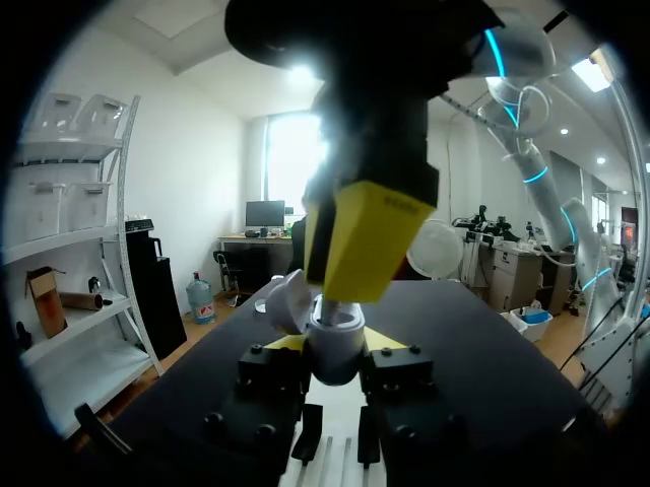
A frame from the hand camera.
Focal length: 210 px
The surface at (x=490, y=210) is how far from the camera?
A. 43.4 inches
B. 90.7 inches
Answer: B
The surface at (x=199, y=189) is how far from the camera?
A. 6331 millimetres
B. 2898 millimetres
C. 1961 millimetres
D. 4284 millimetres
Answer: C
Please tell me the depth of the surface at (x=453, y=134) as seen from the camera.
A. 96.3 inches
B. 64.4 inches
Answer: A
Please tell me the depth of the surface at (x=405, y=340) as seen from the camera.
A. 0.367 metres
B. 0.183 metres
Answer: A
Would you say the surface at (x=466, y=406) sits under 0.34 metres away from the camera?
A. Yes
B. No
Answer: A
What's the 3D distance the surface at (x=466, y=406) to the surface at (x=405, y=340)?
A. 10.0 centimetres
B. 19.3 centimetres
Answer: B
